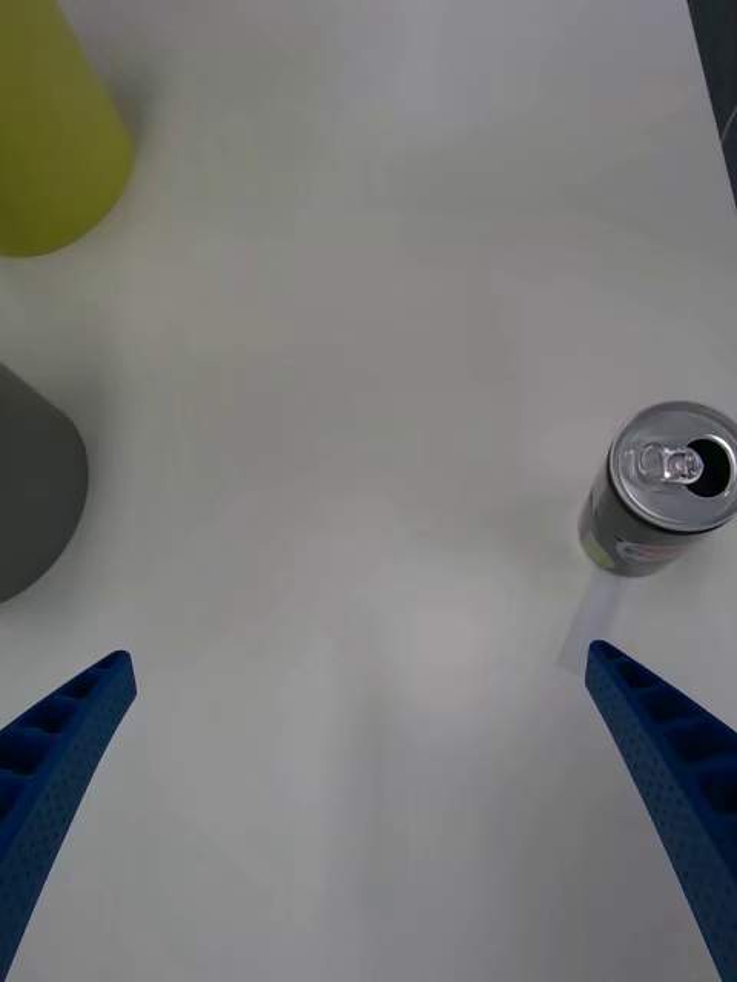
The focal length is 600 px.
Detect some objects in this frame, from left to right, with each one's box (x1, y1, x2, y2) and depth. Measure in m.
yellow-green cup: [0, 0, 134, 256]; 0.431 m
dark gray cup: [0, 365, 89, 603]; 0.362 m
silver soda can: [579, 402, 737, 577]; 0.226 m

